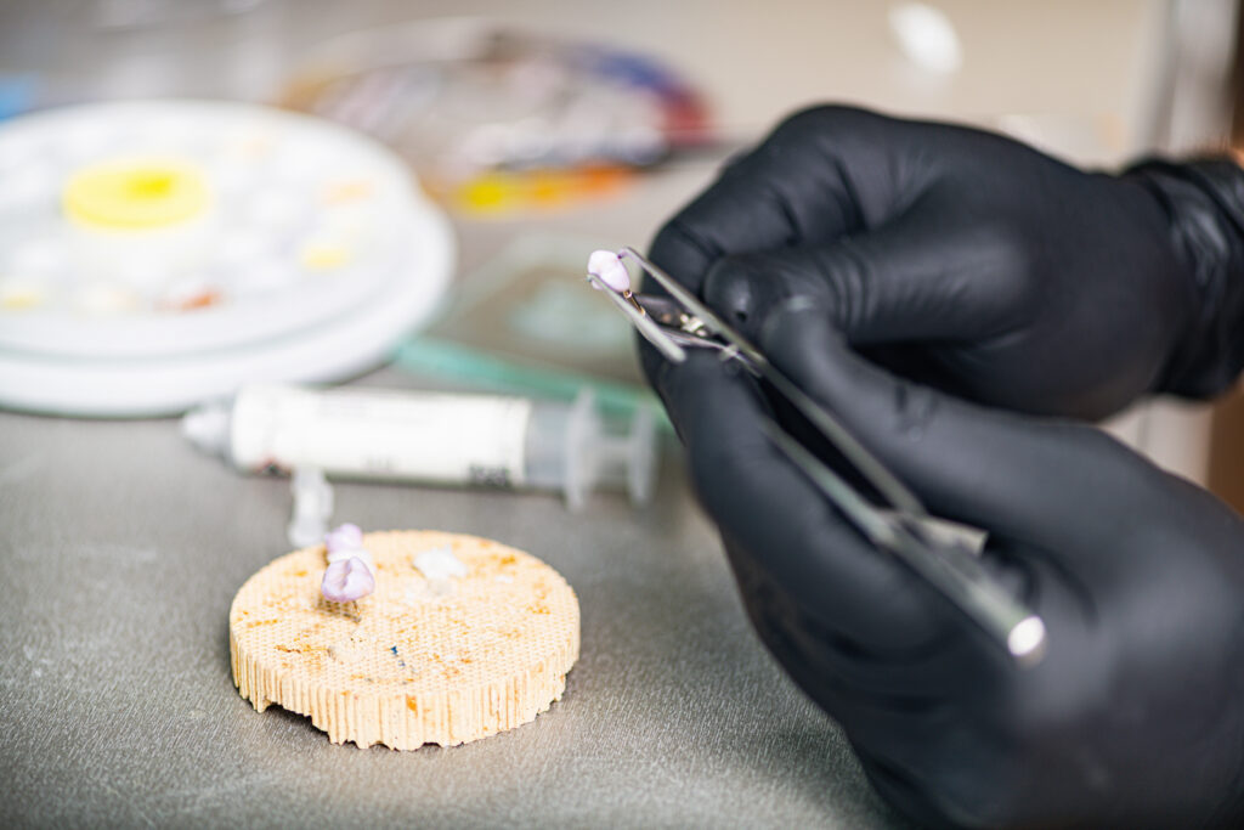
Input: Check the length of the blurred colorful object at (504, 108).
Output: roughly 16.8 cm
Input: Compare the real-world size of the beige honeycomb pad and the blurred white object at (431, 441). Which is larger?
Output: the blurred white object
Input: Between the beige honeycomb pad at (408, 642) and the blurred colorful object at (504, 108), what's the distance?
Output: roughly 37.0 cm
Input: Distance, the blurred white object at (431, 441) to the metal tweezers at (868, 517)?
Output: roughly 19.1 cm
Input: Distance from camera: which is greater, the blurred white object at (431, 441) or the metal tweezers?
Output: the blurred white object
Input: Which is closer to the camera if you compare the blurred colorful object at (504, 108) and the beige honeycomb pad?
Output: the beige honeycomb pad
